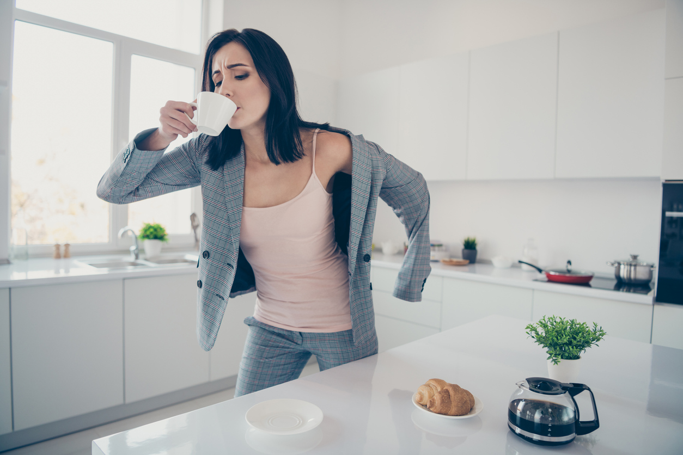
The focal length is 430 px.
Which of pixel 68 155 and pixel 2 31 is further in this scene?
pixel 68 155

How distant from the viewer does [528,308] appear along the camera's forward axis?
2.38 meters

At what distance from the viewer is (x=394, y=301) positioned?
304 centimetres

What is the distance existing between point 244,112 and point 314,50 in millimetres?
3116

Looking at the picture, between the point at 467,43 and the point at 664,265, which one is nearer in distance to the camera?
the point at 664,265

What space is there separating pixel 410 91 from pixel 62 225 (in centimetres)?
250

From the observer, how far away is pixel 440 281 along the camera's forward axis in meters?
2.75

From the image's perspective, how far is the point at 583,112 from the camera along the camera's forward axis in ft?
7.80

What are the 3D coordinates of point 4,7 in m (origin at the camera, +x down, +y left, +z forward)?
(-1.14, 1.74, 2.25)

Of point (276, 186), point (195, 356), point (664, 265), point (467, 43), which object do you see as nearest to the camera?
point (276, 186)

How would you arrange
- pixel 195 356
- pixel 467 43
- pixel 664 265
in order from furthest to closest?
pixel 467 43
pixel 195 356
pixel 664 265

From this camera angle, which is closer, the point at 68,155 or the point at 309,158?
the point at 309,158

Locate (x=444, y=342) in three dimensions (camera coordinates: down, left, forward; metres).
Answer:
(0.32, -0.29, 1.22)

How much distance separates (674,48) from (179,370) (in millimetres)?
2993

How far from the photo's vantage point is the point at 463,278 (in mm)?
2660

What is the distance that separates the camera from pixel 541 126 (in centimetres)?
254

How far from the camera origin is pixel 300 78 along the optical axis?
3.63 metres

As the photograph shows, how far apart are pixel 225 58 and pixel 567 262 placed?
237 cm

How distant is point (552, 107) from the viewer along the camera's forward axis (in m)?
2.49

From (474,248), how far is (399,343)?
0.85 m

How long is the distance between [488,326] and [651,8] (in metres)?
2.30

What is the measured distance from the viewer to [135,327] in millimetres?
2311

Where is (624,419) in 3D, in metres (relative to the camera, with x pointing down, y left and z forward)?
(0.35, -0.52, 0.80)
